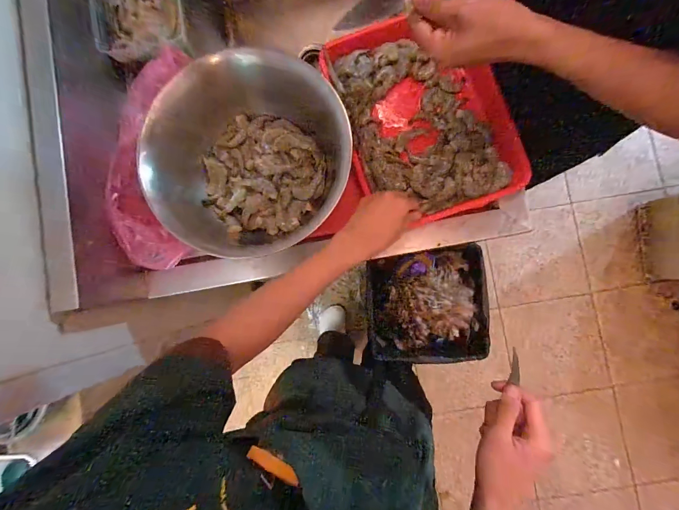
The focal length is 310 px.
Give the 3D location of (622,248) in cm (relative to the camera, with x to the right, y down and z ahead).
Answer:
(127.7, -3.1, 140.1)

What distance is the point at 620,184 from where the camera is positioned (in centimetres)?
143.0

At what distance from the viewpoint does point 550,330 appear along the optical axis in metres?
1.383

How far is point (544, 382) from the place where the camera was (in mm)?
1373

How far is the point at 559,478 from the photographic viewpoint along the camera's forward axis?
1.342 meters

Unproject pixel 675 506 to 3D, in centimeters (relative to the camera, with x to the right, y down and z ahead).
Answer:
(138.3, 103.2, 127.9)

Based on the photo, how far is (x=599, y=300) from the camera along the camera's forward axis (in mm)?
1368

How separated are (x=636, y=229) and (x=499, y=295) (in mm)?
711

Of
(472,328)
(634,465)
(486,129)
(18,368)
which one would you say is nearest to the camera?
(18,368)

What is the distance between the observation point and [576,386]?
4.459 feet

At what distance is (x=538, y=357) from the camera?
138.1cm

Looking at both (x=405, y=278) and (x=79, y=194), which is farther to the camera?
(x=405, y=278)

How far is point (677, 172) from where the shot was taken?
1.330 m

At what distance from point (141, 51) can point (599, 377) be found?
192.7 centimetres

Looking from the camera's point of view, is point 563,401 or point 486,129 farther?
point 563,401

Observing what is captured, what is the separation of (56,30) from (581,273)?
71.08 inches

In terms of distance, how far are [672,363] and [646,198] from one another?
0.747 m

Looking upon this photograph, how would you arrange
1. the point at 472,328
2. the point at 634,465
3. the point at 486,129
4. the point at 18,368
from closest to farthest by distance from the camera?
the point at 18,368
the point at 486,129
the point at 472,328
the point at 634,465

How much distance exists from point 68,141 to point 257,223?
295mm

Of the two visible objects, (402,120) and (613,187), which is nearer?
(402,120)

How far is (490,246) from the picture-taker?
139.6cm

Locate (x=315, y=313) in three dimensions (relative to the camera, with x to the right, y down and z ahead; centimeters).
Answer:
(-10.7, 26.3, 140.9)

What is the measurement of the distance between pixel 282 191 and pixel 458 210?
301 mm
